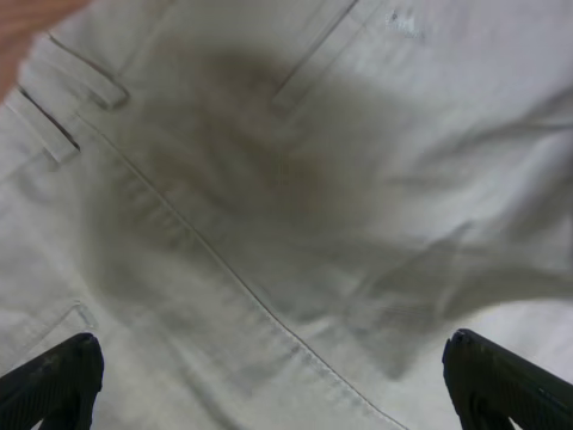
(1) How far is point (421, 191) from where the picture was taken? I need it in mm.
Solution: 187 millimeters
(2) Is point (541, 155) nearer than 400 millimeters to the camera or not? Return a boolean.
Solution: True
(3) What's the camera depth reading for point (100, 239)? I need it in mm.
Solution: 184 millimeters
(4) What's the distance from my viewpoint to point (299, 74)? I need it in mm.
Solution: 193 millimeters
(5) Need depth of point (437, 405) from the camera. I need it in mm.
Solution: 176 millimeters
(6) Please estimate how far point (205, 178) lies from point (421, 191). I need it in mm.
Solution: 104 millimeters
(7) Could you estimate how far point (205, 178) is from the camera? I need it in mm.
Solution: 187 millimeters
